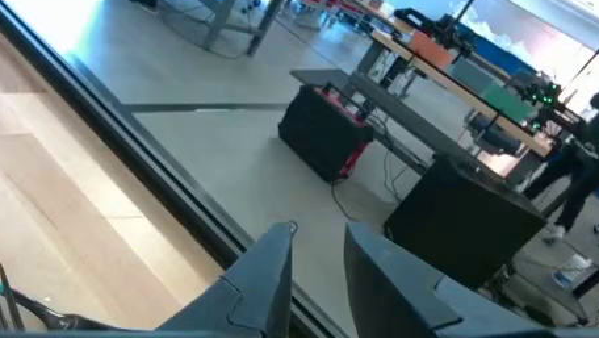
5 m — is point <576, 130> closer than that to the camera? yes
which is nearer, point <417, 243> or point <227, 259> point <227, 259>
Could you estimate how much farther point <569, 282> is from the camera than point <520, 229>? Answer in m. 0.65 m
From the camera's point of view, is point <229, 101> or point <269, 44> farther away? point <269, 44>
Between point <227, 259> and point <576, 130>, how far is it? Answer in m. 2.75 m
